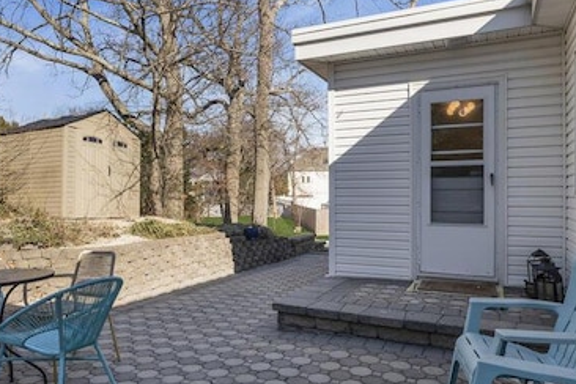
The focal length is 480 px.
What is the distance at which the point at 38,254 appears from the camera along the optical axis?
517 centimetres

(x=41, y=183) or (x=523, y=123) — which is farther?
(x=41, y=183)

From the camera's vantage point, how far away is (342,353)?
152 inches

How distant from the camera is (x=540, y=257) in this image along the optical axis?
16.4ft

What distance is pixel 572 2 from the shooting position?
14.4 ft

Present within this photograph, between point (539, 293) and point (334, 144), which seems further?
point (334, 144)

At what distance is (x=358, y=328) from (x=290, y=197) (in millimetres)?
20508

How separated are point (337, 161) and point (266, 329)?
2385 millimetres

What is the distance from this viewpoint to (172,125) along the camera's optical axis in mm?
9213

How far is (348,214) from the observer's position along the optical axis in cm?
597

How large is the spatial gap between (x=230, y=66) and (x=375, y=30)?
513 cm

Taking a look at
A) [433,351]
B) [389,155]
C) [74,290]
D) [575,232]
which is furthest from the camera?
[389,155]

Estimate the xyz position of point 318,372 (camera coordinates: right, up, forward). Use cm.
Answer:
(21, -130, 346)

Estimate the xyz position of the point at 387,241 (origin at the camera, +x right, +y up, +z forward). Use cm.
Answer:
(118, -59, 579)

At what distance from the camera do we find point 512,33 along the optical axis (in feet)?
16.8

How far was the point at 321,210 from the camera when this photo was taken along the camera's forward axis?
17067 mm

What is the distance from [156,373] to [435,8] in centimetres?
439

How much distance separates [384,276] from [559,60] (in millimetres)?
2959

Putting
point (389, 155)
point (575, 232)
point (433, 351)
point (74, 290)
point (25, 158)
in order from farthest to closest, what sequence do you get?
point (25, 158) → point (389, 155) → point (575, 232) → point (433, 351) → point (74, 290)

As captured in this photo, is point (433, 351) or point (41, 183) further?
point (41, 183)

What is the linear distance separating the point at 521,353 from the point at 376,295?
218cm

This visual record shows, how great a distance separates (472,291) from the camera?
193 inches

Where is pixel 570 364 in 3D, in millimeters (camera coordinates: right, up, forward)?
(1409, -866, 2491)
